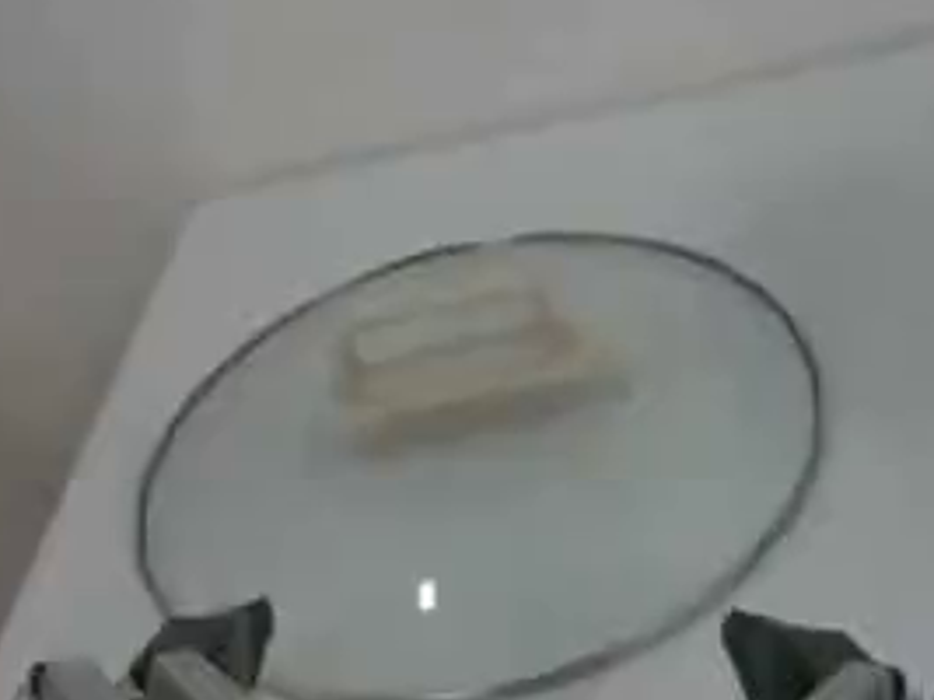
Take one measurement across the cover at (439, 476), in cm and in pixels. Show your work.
Real size ≈ 27.6 cm
Edges: (138, 518), (818, 425)
Apparent size = √((818 - 138)² + (518 - 425)²) = 686 px
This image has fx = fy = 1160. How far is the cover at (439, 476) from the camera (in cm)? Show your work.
Distance from the camera = focal length × real size / apparent size = 1160 × 27.6 / 686 = 46.7 cm
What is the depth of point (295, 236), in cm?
67.6
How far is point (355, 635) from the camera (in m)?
0.41
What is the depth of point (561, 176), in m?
0.64
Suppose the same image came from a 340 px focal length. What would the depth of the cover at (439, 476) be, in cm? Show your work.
Distance from the camera = focal length × real size / apparent size = 340 × 27.6 / 686 = 13.7 cm
